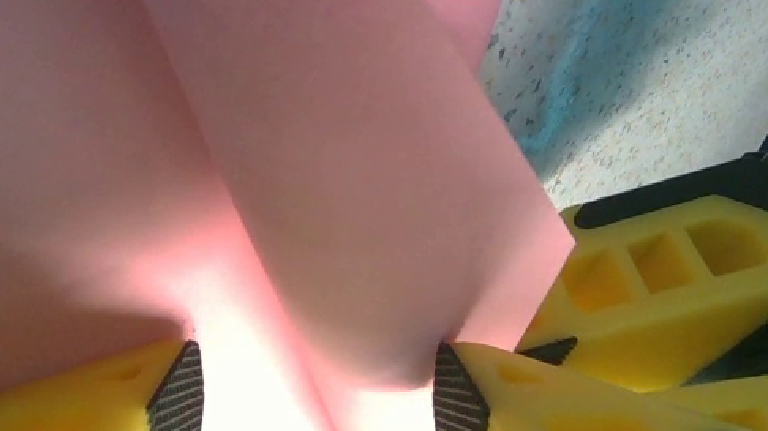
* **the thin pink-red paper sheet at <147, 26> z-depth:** 6 cm.
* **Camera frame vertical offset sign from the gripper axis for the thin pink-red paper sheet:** Up.
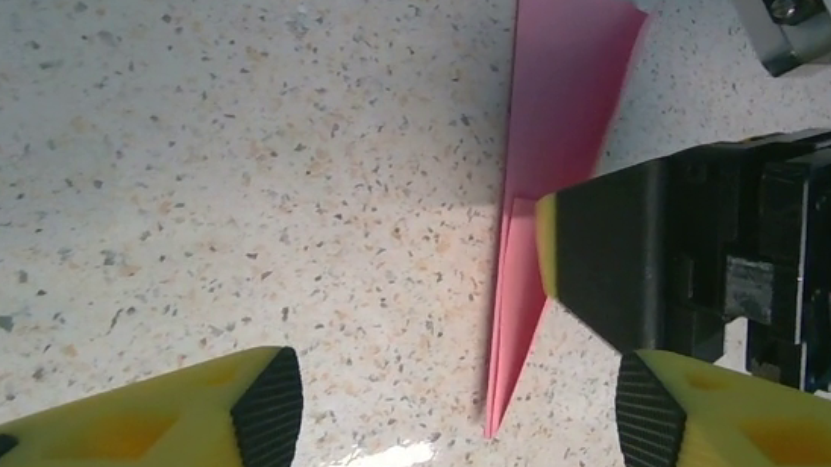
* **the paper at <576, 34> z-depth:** 27 cm.
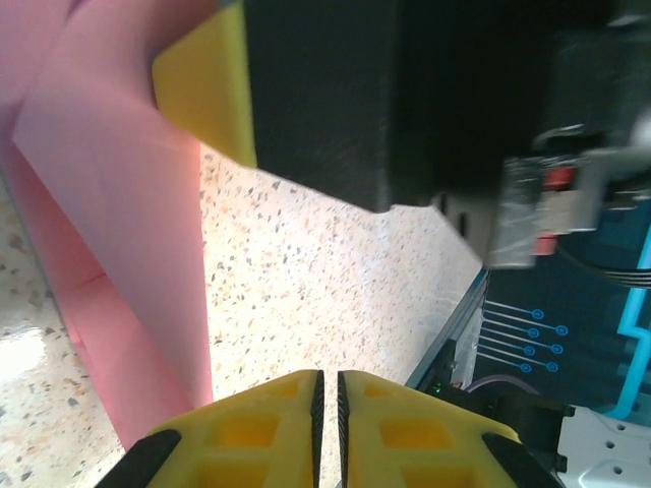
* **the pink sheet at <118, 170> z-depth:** 11 cm.
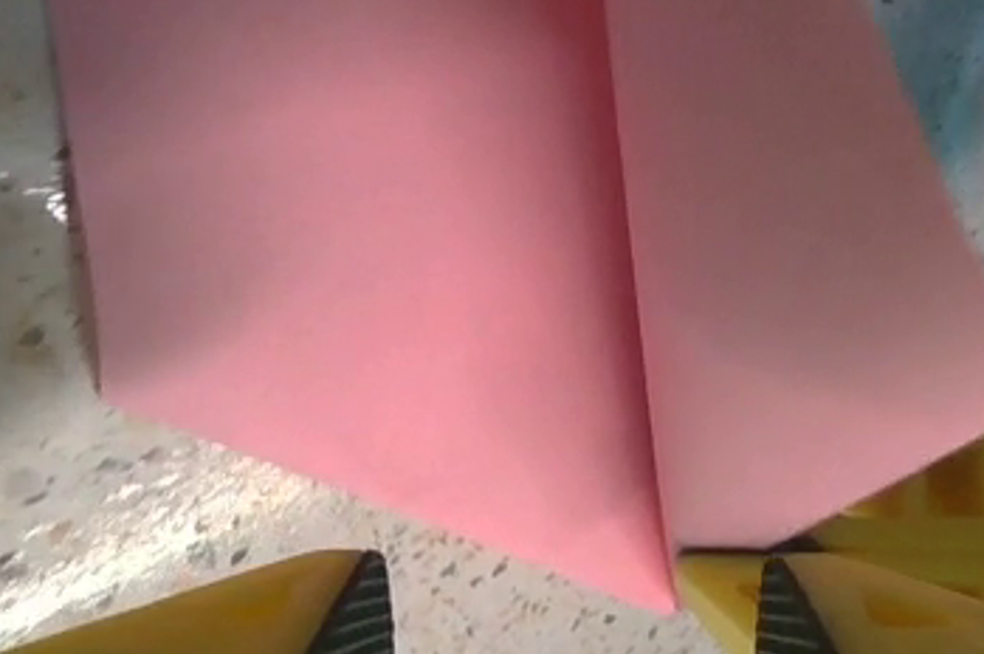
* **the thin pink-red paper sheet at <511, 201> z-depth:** 13 cm.
